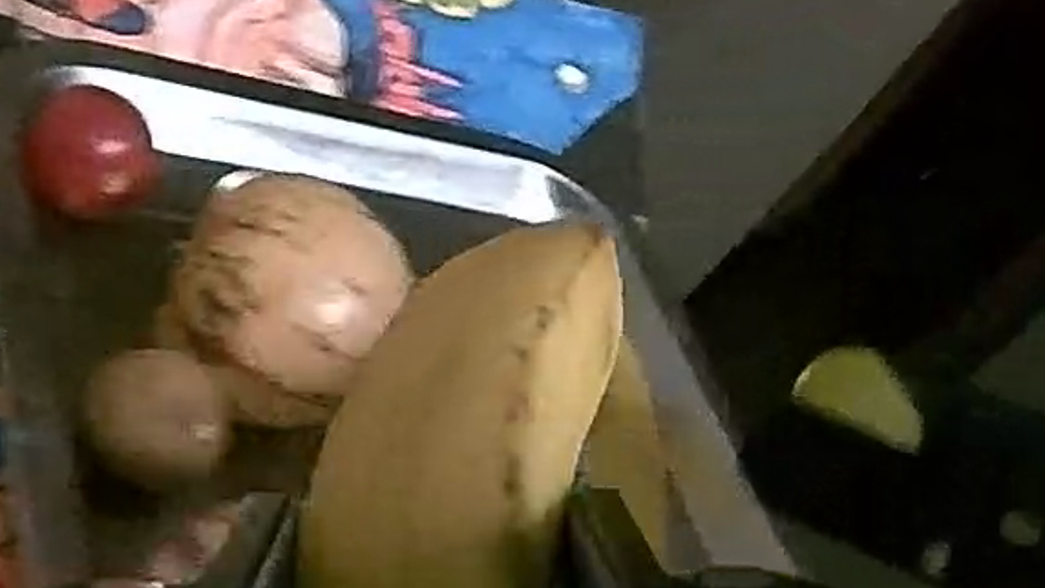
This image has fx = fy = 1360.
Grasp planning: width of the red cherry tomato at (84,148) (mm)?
31
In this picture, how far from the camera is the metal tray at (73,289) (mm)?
291
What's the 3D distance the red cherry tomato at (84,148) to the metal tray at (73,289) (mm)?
32
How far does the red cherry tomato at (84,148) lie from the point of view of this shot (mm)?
298
